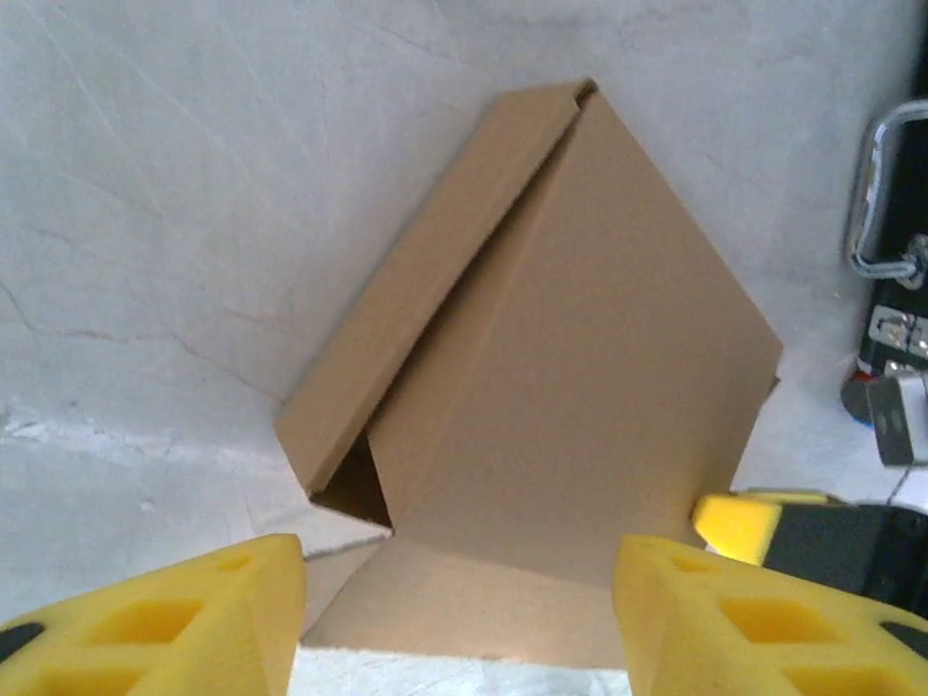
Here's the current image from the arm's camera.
Horizontal move in the image needed to bring the paper box @ (566,363) to the metal handle: right.
Sliding the metal handle over to the paper box @ (566,363) would move it in the image in this vertical direction: down.
the depth move for the metal handle to reach the paper box @ (566,363), relative to the camera, is closer
